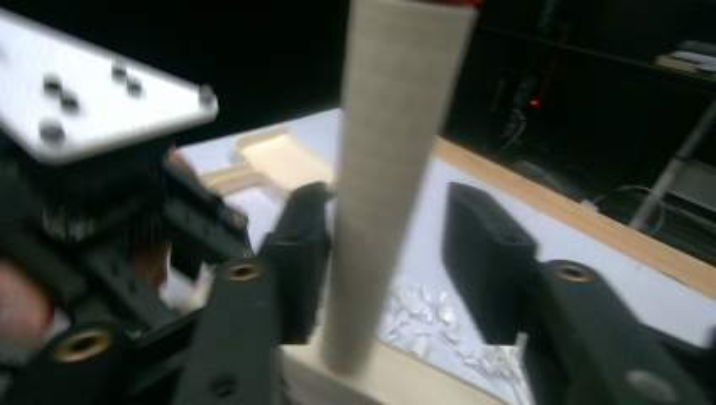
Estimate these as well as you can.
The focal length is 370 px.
Compared with the spot at pixel column 321, row 117, is the spot at pixel column 561, row 171 closer to the camera? Answer yes or no.
Answer: No
I'm checking: the spot at pixel column 650, row 223 further than 2.1 ft from the camera? Answer yes or no.
Answer: Yes
How far apart, point to point, are the spot at pixel column 456, row 226 and the spot at pixel column 536, row 151? Round it.
Answer: 6 ft
farther from camera: the spot at pixel column 683, row 127 or the spot at pixel column 456, row 226?
Answer: The spot at pixel column 683, row 127
